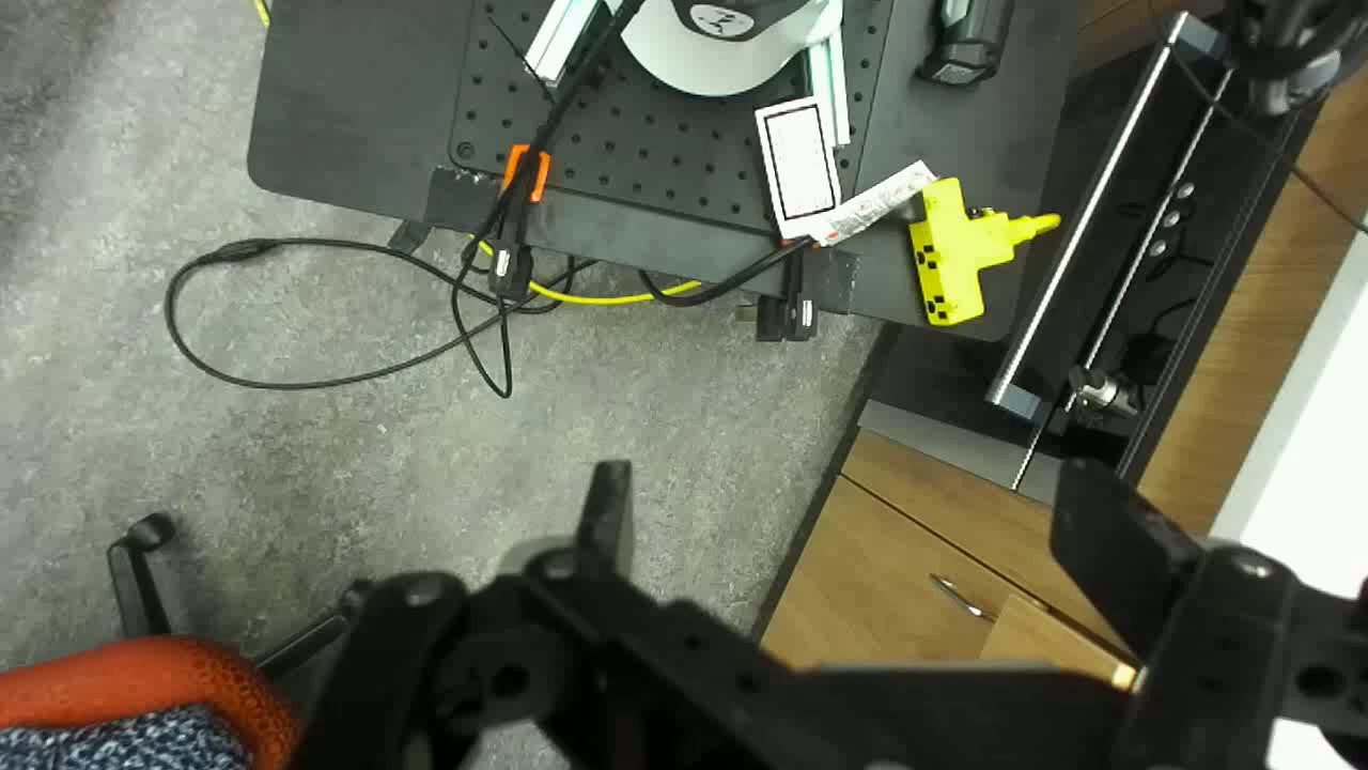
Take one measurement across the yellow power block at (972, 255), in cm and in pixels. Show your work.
Physical size ≈ 9.9 cm
Edge pixels: (948, 324), (990, 208)
Size in pixels = √((990 − 948)² + (324 − 208)²) = 123 px
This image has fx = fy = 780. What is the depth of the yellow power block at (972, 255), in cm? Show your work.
Depth = focal length × physical size / size in pixels = 780 × 9.9 / 123 = 62.8 cm
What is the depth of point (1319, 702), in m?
0.11
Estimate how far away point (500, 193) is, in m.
0.59
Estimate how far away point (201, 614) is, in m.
1.35
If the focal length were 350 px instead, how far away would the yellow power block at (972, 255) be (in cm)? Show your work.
Depth = focal length × physical size / size in pixels = 350 × 9.9 / 123 = 28.2 cm
